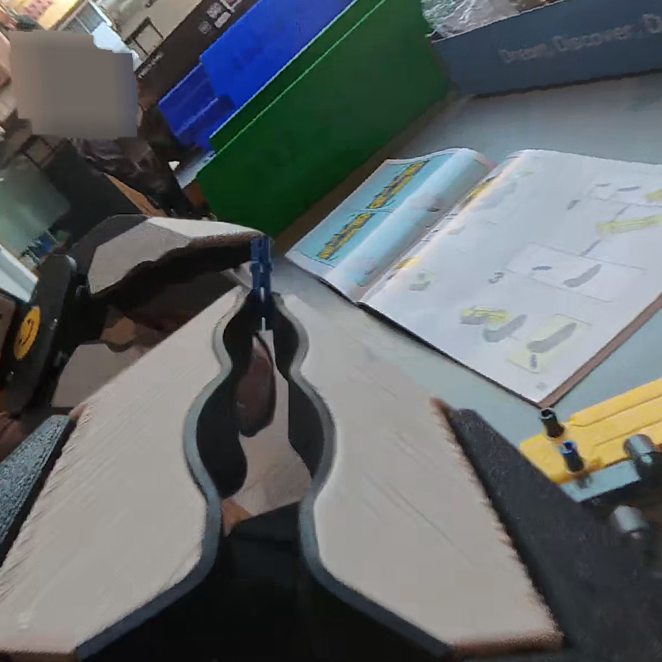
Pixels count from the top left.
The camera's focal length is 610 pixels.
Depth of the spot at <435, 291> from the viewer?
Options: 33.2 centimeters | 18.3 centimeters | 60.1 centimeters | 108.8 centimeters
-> 33.2 centimeters
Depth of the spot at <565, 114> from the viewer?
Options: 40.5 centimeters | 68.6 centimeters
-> 40.5 centimeters
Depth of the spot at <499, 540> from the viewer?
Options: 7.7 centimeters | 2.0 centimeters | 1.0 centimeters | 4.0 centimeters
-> 7.7 centimeters
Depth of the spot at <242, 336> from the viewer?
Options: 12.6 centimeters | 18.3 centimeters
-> 12.6 centimeters
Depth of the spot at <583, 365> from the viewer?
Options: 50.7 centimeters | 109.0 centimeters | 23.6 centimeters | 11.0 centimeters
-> 23.6 centimeters
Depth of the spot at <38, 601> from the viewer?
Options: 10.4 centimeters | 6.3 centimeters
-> 6.3 centimeters
